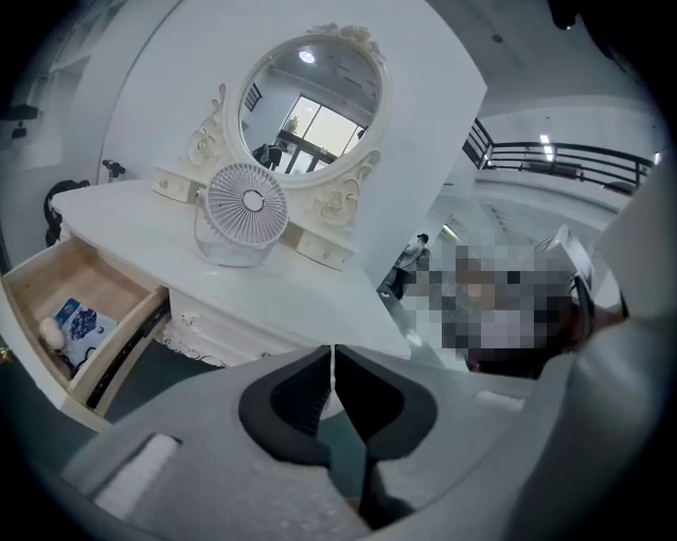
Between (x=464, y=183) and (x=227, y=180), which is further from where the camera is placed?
(x=464, y=183)

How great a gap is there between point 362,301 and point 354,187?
0.383 metres

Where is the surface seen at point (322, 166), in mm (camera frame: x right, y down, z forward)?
(-52, -346, 474)

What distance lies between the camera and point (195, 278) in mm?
199

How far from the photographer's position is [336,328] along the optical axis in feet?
0.939

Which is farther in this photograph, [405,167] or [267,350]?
[405,167]

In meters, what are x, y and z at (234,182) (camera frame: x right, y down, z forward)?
(-0.164, -0.139, 0.207)

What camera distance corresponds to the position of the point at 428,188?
60.8cm

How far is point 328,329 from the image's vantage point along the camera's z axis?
274mm

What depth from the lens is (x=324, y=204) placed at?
52.6 centimetres

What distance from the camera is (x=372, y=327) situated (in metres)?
0.347

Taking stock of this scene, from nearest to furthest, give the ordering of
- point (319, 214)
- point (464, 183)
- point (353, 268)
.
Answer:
point (319, 214) < point (353, 268) < point (464, 183)

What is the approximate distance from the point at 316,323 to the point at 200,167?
25.05 inches

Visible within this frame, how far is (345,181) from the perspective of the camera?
0.500m

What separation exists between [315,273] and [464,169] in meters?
3.231

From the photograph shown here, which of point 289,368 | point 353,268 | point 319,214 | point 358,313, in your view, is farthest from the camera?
point 353,268

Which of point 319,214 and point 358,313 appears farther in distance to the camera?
point 319,214

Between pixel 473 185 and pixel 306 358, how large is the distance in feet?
11.650

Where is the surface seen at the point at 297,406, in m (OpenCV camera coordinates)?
(-0.022, 0.072, 0.069)

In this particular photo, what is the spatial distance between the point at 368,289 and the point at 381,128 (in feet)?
1.875

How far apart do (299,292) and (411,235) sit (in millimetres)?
605

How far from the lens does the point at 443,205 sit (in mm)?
3494

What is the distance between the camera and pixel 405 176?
1.845 ft
